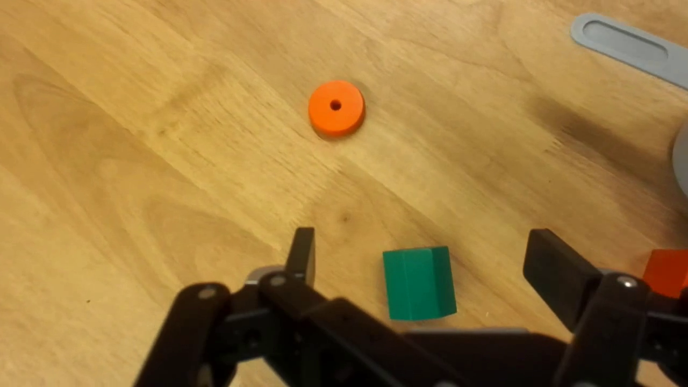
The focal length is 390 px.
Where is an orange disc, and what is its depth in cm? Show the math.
Location: (335, 102)
Opposite edges: (308, 108), (364, 108)
Size in pixels = 364 − 308 = 56 px
True size ≈ 3.6 cm
Depth = focal length × true size ÷ size in pixels = 390 × 3.6 ÷ 56 = 25.1 cm
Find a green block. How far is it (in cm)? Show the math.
Location: (421, 300)
Opposite edges: (415, 249), (423, 319)
Size in pixels = √((423 − 415)² + (319 − 249)²) = 70 px
True size ≈ 3.7 cm
Depth = focal length × true size ÷ size in pixels = 390 × 3.7 ÷ 70 = 20.6 cm
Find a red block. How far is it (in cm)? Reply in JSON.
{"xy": [665, 276], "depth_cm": 21.7}
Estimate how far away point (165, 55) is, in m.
0.282
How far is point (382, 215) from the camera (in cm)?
25.3
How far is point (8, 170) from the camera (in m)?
0.281
